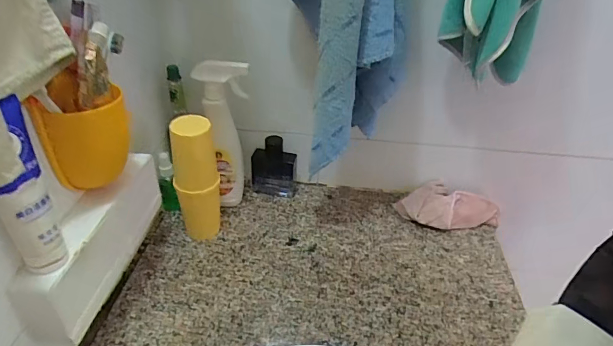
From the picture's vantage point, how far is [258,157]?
0.786 m

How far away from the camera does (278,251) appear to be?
0.697 meters

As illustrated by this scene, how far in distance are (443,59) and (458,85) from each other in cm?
7.3

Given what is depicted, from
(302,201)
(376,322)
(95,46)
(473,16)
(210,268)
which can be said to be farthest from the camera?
(302,201)

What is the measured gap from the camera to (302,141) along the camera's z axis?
0.789 metres

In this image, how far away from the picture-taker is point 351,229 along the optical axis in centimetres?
74.8

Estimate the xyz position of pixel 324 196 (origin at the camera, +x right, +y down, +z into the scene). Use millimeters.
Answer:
(35, 46, 821)

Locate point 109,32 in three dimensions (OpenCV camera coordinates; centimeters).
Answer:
(-23.5, -16.7, 50.1)

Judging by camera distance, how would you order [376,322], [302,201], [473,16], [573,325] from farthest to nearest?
[302,201] > [376,322] > [473,16] > [573,325]

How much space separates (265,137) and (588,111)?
61.3 centimetres

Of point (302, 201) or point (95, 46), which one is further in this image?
point (302, 201)

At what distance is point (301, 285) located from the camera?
0.643 m

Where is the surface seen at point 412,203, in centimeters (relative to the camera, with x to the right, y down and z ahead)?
(19.8, 5.6, 78.2)

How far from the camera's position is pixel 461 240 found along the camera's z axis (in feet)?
2.416

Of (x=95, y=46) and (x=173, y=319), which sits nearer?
(x=95, y=46)

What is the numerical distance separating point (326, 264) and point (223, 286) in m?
0.165

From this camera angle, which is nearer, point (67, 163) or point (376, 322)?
point (67, 163)

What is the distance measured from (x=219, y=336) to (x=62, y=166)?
29.3 centimetres

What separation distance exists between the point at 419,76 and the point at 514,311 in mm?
389

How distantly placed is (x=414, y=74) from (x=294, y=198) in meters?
0.319

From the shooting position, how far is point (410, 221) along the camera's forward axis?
2.523ft

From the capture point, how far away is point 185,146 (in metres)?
0.613

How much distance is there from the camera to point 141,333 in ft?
1.856
